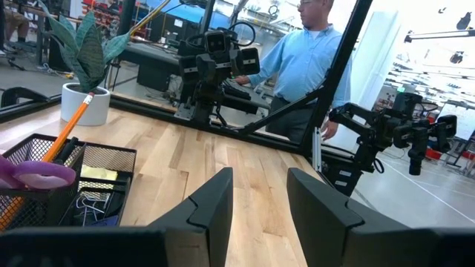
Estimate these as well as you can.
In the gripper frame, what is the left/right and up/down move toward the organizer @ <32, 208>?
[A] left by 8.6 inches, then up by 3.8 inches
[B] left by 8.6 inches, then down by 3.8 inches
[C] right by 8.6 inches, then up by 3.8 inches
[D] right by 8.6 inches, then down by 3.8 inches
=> [B]
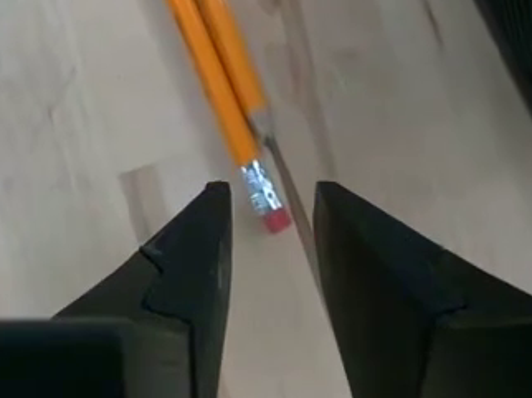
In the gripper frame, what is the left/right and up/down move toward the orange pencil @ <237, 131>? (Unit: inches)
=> left by 0.4 inches, then up by 0.0 inches
